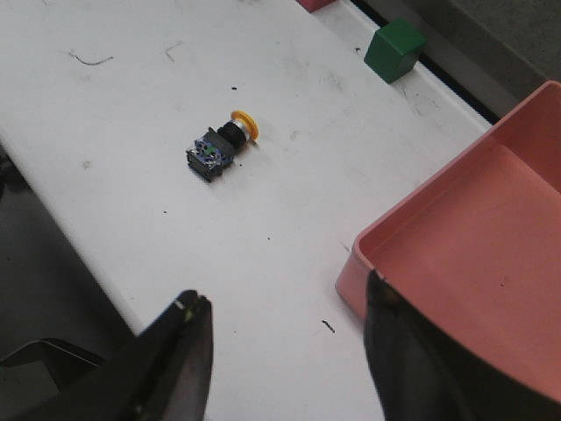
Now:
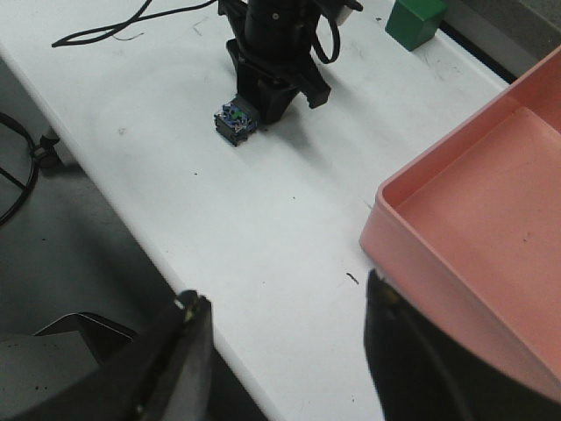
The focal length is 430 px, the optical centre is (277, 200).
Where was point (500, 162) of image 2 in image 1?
[478, 202]
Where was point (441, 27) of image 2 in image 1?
[420, 59]
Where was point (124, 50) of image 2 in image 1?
[92, 76]
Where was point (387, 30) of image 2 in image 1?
[365, 61]
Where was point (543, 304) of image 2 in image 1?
[522, 353]
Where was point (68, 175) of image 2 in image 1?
hidden
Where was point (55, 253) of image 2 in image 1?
[20, 273]
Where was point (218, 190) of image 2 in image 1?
[189, 230]
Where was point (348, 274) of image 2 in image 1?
[324, 322]
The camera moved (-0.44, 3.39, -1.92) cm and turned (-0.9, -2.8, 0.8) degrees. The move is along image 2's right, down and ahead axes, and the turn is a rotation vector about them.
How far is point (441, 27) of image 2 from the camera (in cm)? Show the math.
In image 1: (420, 59)
Lens distortion: small
Corrected for the turn = (420, 59) rotated by (0.9, 2.8, -0.8) degrees = (442, 47)
Disparity in y = 47 - 27 = 20 px
Pixels from centre = 47 - 200 = -153 px
Depth = (focal length * move down - pixels from centre * move ahead) / disparity = (430 * 3.39 - (-153) * (-1.92)) / 20 = (1457.7 - 293.76) / 20 = 1163.94 / 20 = 58.2 cm
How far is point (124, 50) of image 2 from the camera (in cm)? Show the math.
In image 1: (92, 76)
Lens distortion: small
Corrected for the turn = (92, 76) rotated by (0.9, 2.8, -0.8) degrees = (114, 74)
Disparity in y = 74 - 50 = 24 px
Pixels from centre = 74 - 200 = -126 px
Depth = (focal length * move down - pixels from centre * move ahead) / disparity = (430 * 3.39 - (-126) * (-1.92)) / 24 = (1457.7 - 241.92) / 24 = 1215.78 / 24 = 50.7 cm
